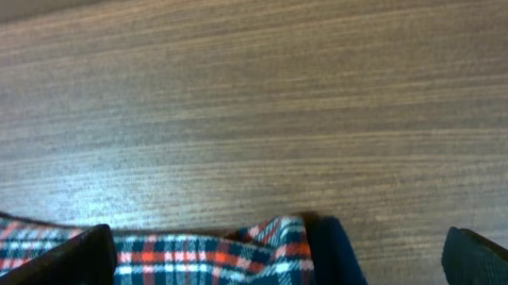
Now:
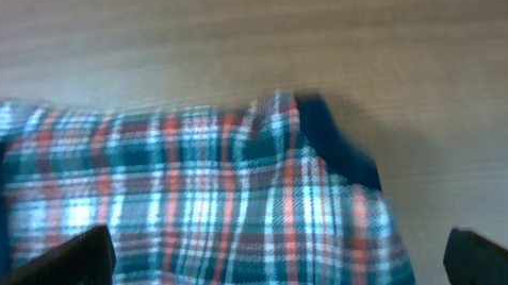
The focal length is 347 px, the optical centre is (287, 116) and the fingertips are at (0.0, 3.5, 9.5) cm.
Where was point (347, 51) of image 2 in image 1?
[370, 159]
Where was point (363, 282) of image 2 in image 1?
out of view
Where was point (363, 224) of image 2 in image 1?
out of view
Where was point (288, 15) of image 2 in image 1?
[298, 112]
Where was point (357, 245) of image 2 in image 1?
out of view
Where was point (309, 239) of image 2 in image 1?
out of view
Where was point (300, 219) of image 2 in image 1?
out of view
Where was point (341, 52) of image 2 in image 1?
[362, 160]
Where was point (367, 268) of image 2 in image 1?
out of view
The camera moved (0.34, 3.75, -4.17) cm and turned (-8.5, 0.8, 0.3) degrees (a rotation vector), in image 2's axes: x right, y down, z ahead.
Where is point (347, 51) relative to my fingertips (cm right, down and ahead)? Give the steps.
Match in image 1: (370, 159)
Lens distortion: small
Without the rotation = (370, 159) rotated by (8.5, -0.8, -0.3) degrees = (364, 107)
Shift in y = 107 − 51 = 56 px
Pixels from centre = 107 − 116 = -9 px
Depth = (focal length × move down − pixels from centre × move ahead) ÷ shift = (347 × 3.75 − (-9) × (-4.17)) ÷ 56 = (1301.25 − 37.53) ÷ 56 = 1263.72 ÷ 56 = 22.6 cm
Right of the camera = (x − centre x) × depth ÷ focal length = (347 − 287) × 22.6 ÷ 347 = 3.9 cm
Down from the camera = (y − centre y) × depth ÷ focal length = (51 − 116) × 22.6 ÷ 347 = -4.2 cm
From the fingertips = (right, down, depth) − fingertips = (3.9, -4.2, 22.6) − (0.0, 3.5, 9.5) = (3.9, -7.7, 13.1) cm
Would the fingertips close on that exact spot? no
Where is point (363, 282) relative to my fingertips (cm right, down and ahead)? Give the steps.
Match in image 1: out of view, so can't triangulate
Depth by eye ≈ 20.7 cm
Right of the camera = (x − centre x) × depth ÷ focal length = (363 − 287) × 20.7 ÷ 347 = 4.5 cm
Down from the camera = (y − centre y) × depth ÷ focal length = (282 − 116) × 20.7 ÷ 347 = 9.9 cm
From the fingertips = (right, down, depth) − fingertips = (4.5, 9.9, 20.7) − (0.0, 3.5, 9.5) = (4.5, 6.4, 11.2) cm
Would the fingertips close on that exact spot? no
